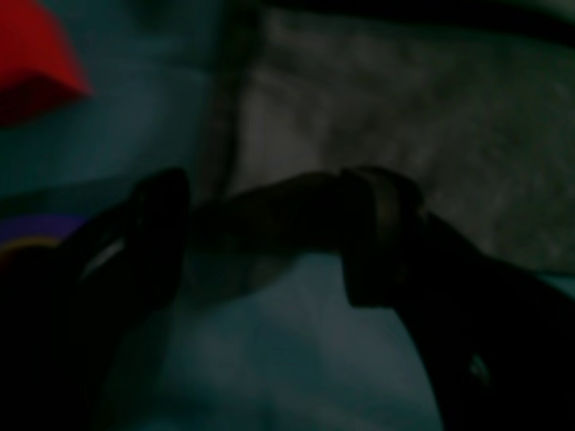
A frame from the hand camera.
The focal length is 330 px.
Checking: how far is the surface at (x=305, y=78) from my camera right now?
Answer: It's 13.6 cm away.
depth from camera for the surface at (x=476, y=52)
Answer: About 15.0 cm from the camera.
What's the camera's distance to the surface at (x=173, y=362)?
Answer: It's 12.3 cm away.
